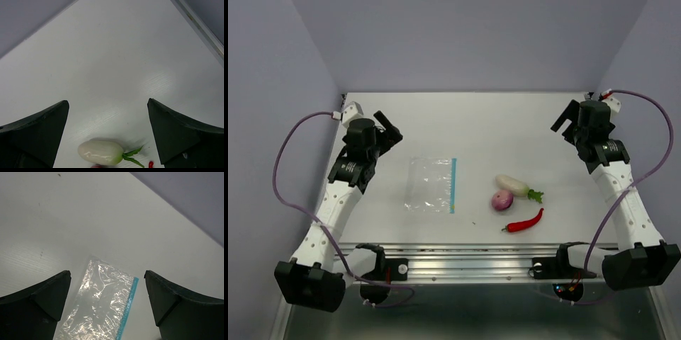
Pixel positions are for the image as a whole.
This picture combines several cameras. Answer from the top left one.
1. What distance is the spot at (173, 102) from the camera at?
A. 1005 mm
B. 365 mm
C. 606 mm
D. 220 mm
B. 365 mm
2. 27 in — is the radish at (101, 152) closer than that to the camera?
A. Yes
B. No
A. Yes
